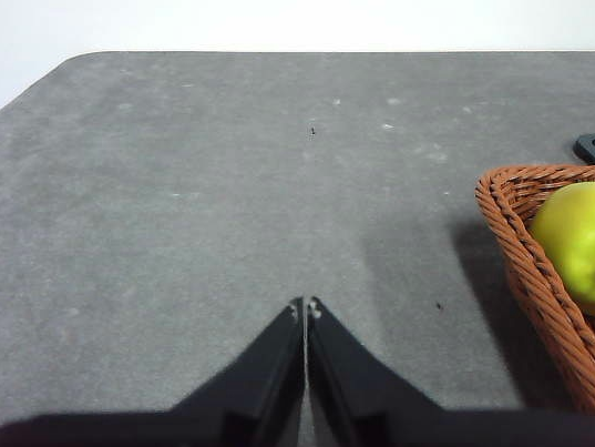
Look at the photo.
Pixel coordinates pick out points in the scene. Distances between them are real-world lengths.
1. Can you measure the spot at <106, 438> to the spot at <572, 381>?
About 20.9 cm
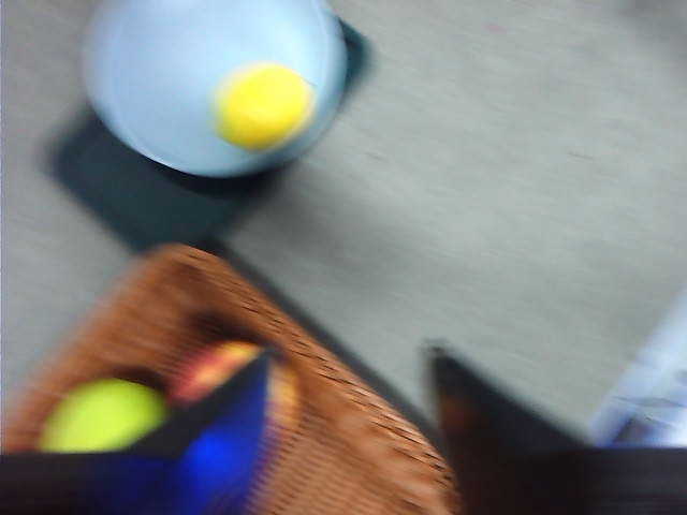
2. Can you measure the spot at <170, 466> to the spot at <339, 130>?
About 38.1 cm
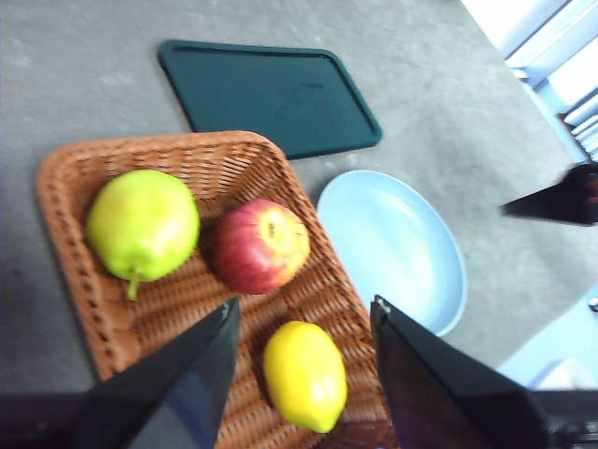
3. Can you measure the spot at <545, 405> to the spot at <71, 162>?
About 30.9 cm
